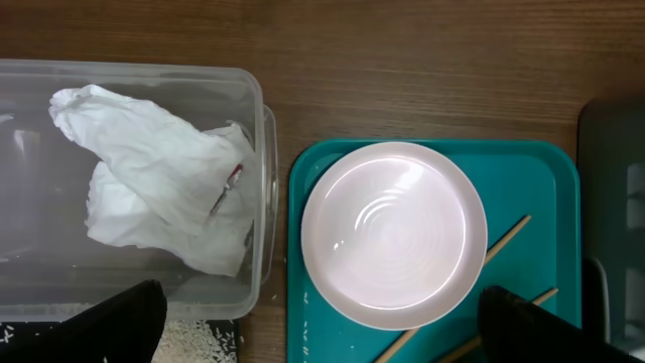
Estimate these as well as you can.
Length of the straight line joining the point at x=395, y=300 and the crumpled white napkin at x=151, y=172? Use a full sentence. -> The real-world distance between the point at x=395, y=300 and the crumpled white napkin at x=151, y=172 is approximately 267 millimeters.
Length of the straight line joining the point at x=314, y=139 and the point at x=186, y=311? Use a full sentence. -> The real-world distance between the point at x=314, y=139 and the point at x=186, y=311 is approximately 198 millimeters.
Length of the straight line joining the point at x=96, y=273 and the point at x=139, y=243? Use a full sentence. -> The real-world distance between the point at x=96, y=273 and the point at x=139, y=243 is approximately 67 millimeters.
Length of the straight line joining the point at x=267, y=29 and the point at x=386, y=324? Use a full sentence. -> The real-world distance between the point at x=267, y=29 and the point at x=386, y=324 is approximately 327 millimeters.
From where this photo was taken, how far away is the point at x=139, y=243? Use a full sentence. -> Looking through the camera, the point at x=139, y=243 is about 313 millimeters away.
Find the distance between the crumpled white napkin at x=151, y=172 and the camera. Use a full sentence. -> The crumpled white napkin at x=151, y=172 lies at roughly 290 millimeters from the camera.
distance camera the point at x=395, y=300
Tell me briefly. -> The depth of the point at x=395, y=300 is 339 millimeters.
